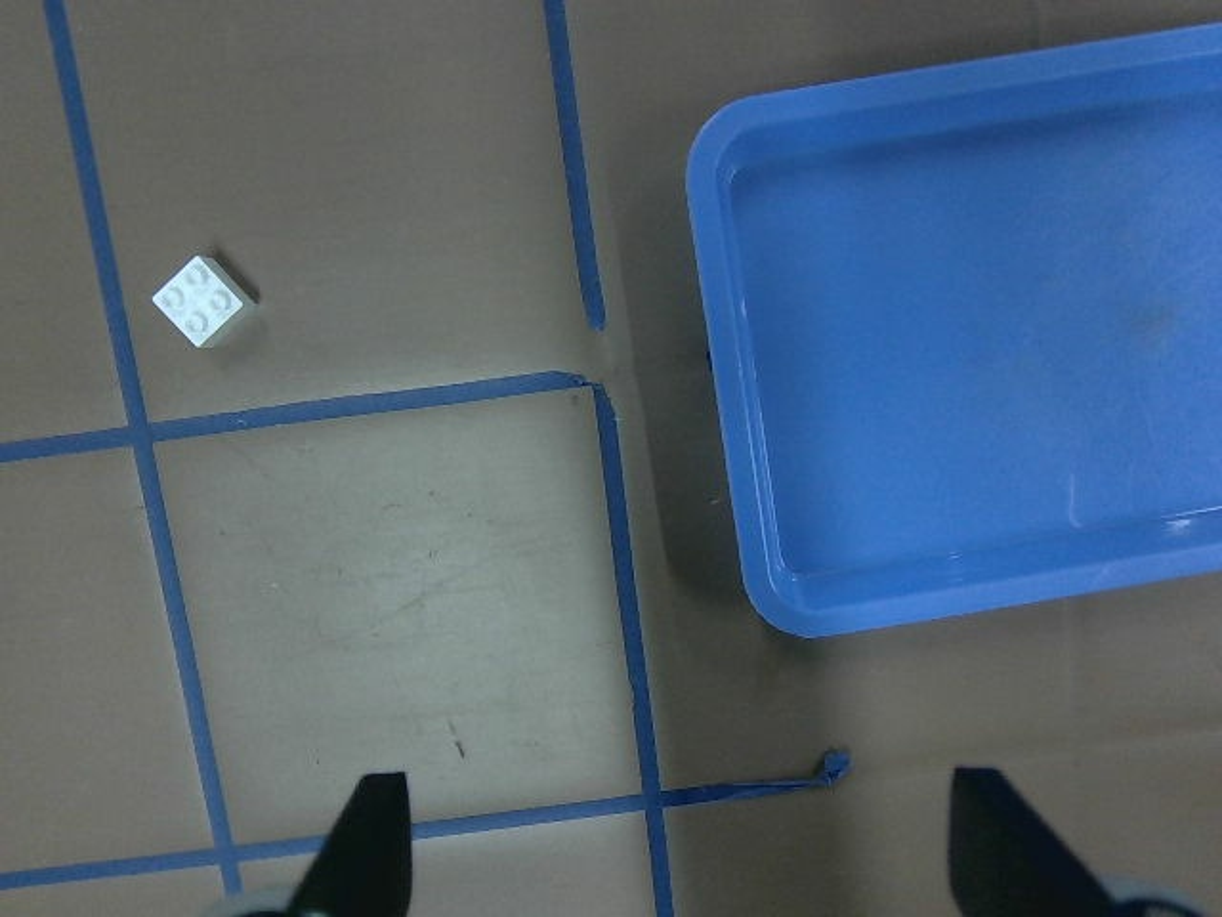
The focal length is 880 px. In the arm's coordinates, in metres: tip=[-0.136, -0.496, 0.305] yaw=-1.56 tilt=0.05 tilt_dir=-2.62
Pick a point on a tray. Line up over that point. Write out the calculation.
Tray: at (976, 342)
Where the gripper would land: (623, 479)
Gap right in the image ≈ 0.184 m
Gap up in the image ≈ 0.070 m
Image right, in the arm's axes = (cos(yaw), sin(yaw)) = (cos(-1.56), sin(-1.56)) = (0.011, -1.000)
Image up, in the arm's axes = (-sin(yaw), cos(yaw)) = (1.000, 0.011)
Move = gap right * image right + gap up * image up = 0.184 * (0.011, -1.000) + 0.070 * (1.000, 0.011) = (0.072, -0.183) m
Target = tip + move = (-0.136, -0.496) + (0.072, -0.183) = (-0.064, -0.679) m
Length of the move = sqrt(0.072^2 + (-0.183)^2) = 0.197 m
Lined up already (within 0.02 m)? 0.197 >= 0.02, so no
